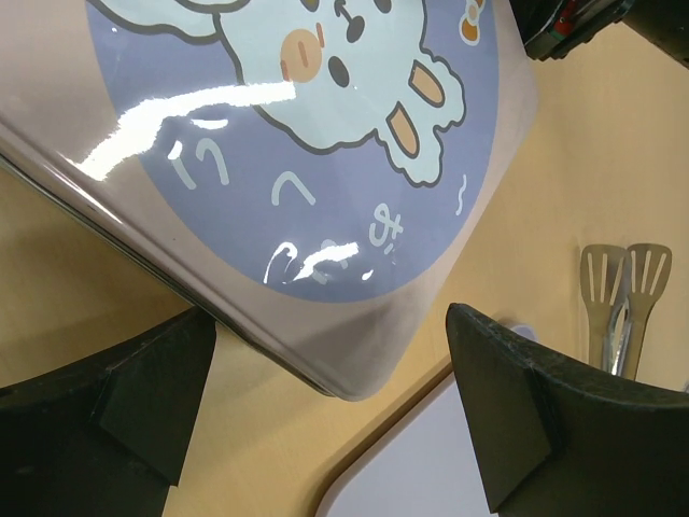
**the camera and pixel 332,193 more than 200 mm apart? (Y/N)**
N

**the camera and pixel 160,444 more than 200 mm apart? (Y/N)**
N

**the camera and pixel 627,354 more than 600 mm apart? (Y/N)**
N

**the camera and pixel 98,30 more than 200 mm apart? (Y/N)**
N

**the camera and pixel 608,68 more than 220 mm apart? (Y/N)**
Y

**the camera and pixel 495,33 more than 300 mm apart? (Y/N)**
N

